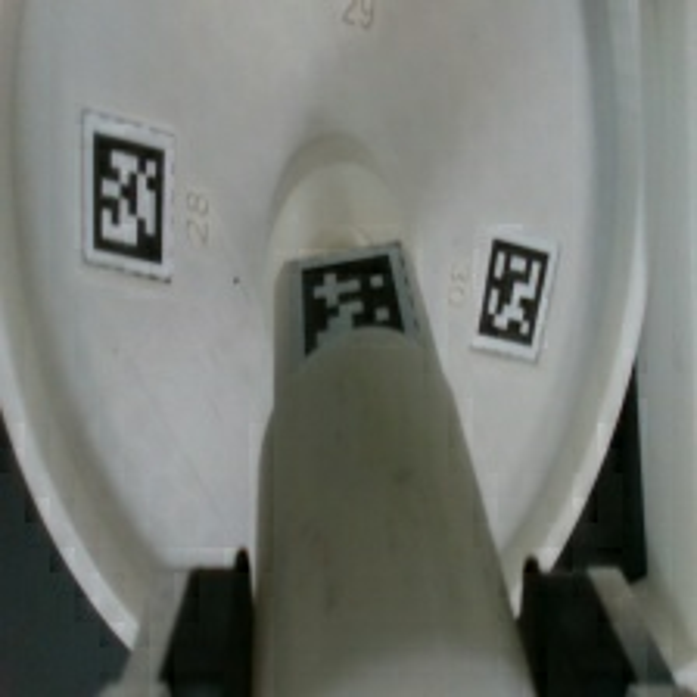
distance from camera to the spot at (499, 415)?
Answer: 18.3cm.
I want to know how far the spot at (228, 474) is from the camera.
Answer: 17.5cm.
What's the depth to the spot at (203, 384)?
Answer: 16.7cm.
Tell me the distance between the spot at (241, 259) and the spot at (203, 384).
Answer: 2.8cm.
